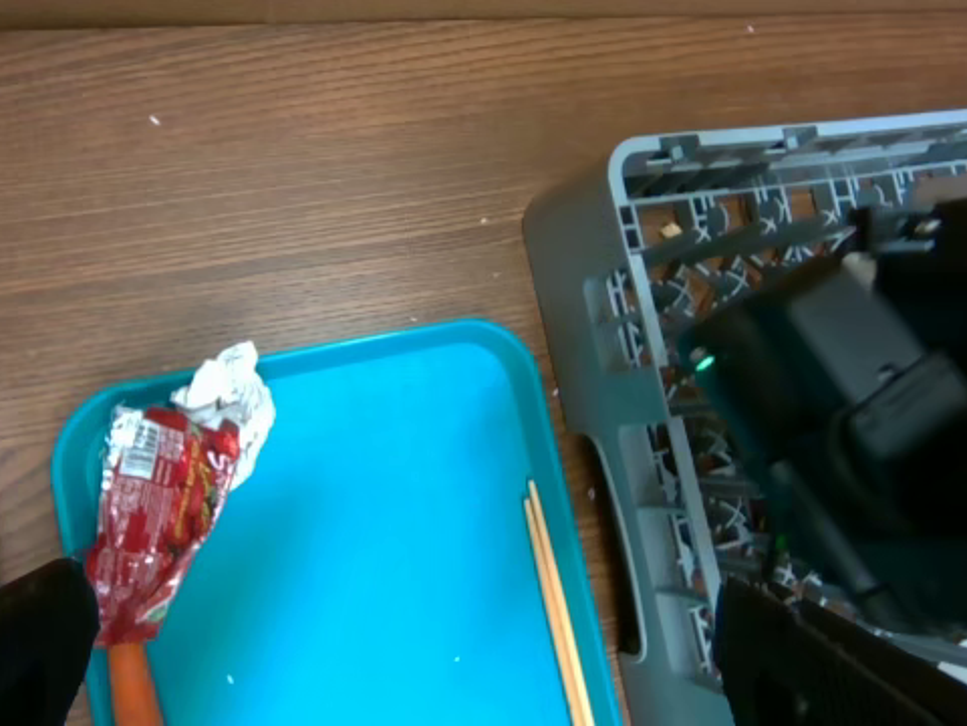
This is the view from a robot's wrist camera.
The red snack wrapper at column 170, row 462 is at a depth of 35.9 cm.
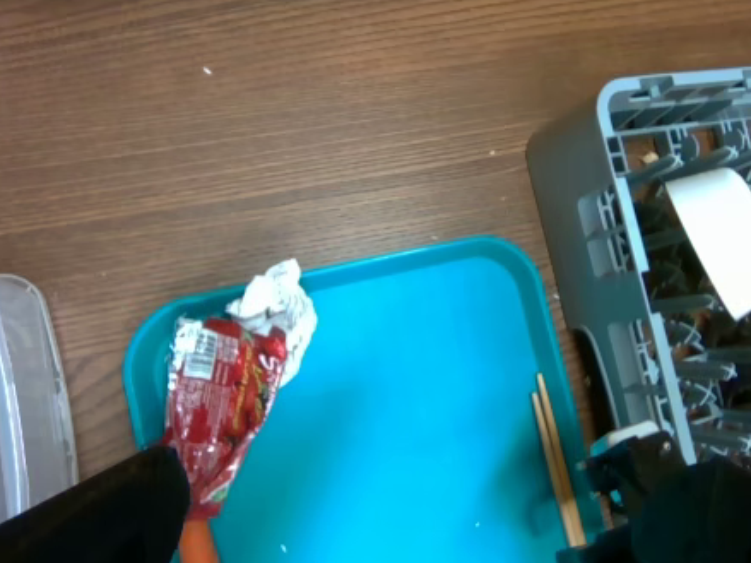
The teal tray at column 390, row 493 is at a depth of 40.4 cm.
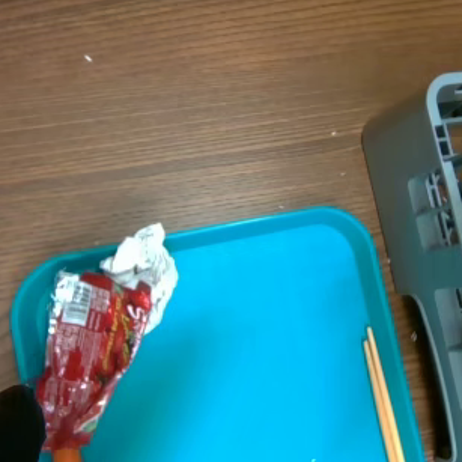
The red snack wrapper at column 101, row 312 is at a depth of 35.8 cm.
